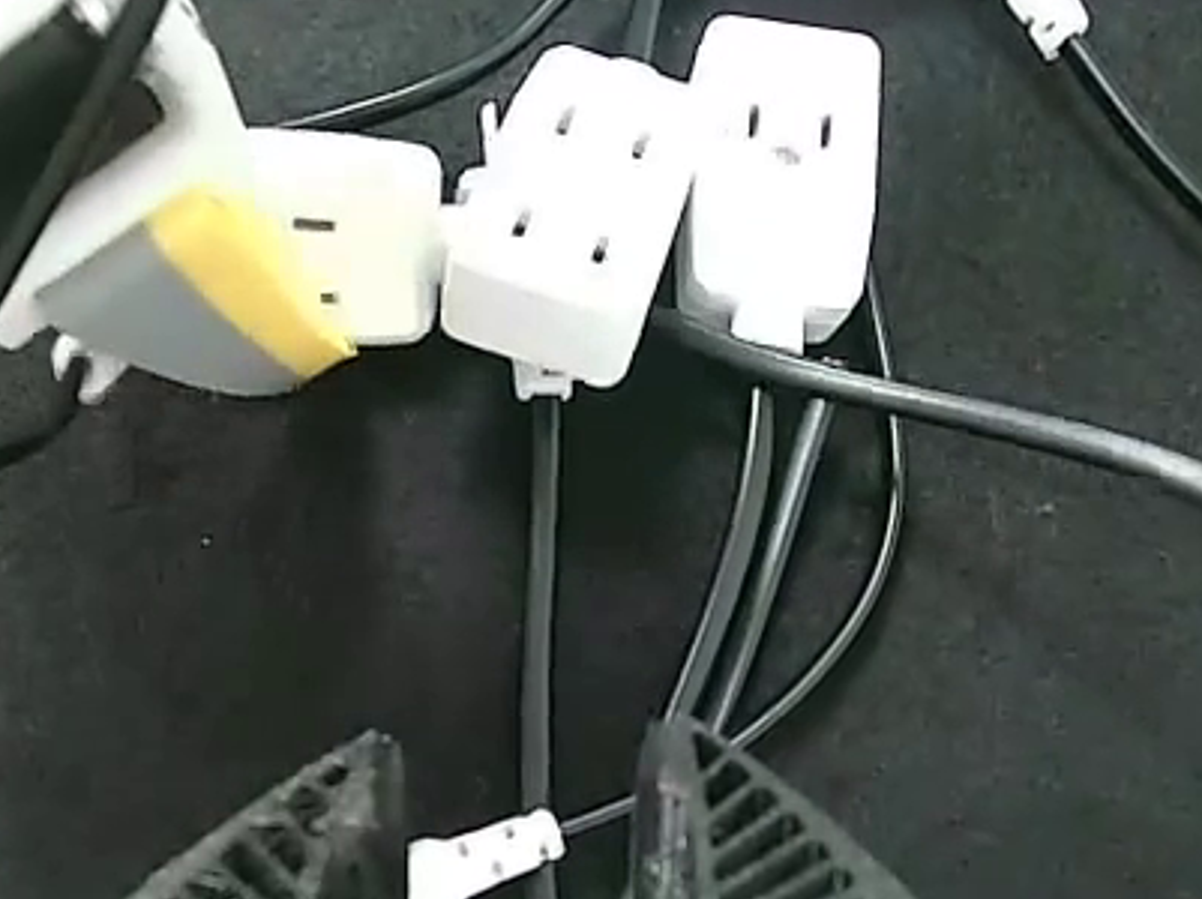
1. I'm curious how wide the white plug @ (771, 259) is. Use m.
0.03 metres
